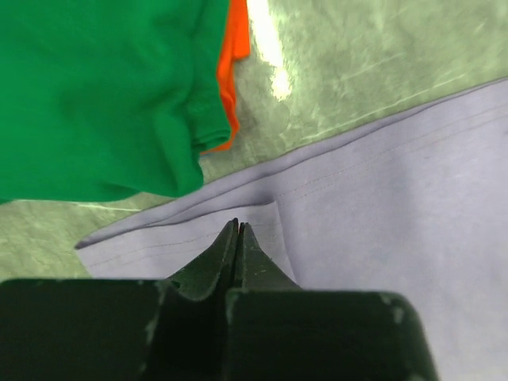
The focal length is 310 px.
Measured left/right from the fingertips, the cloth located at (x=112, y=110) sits 41 mm to the left.
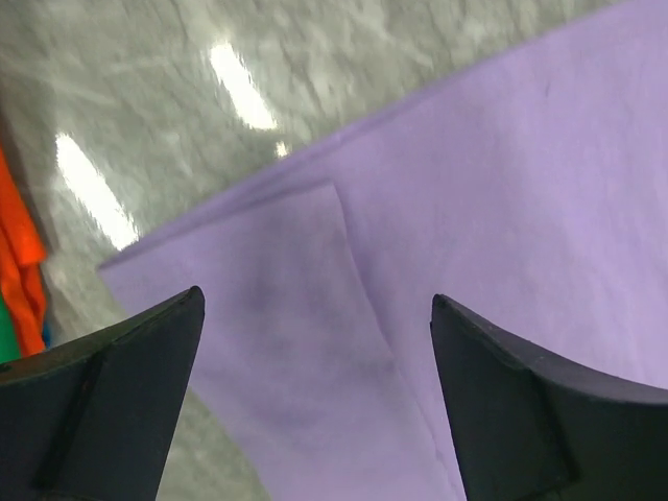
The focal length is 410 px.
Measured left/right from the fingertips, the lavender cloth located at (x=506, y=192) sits 106 mm to the right.
